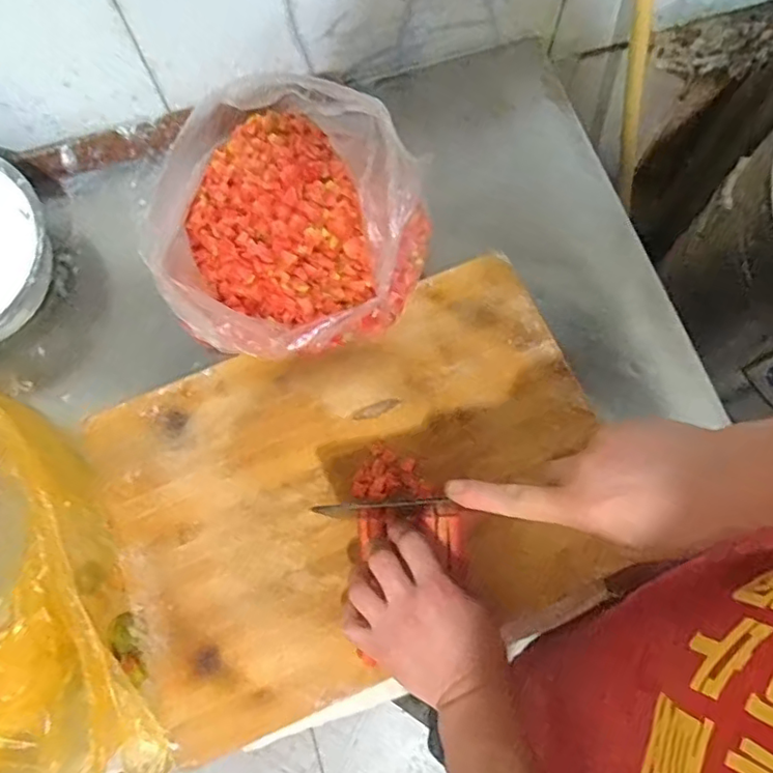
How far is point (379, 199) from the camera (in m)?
0.482
